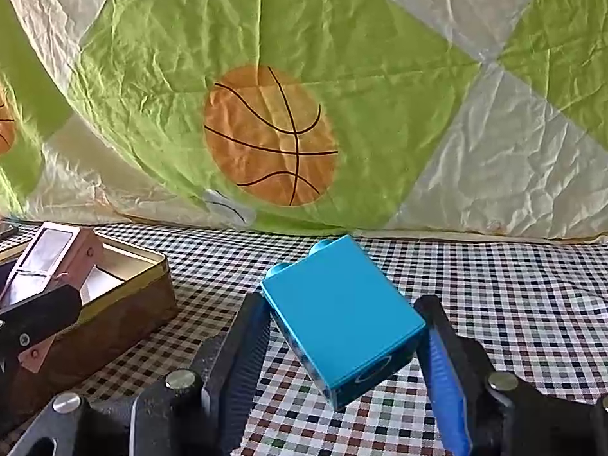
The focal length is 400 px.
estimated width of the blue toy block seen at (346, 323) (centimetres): 3.2
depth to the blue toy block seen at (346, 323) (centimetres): 10.0
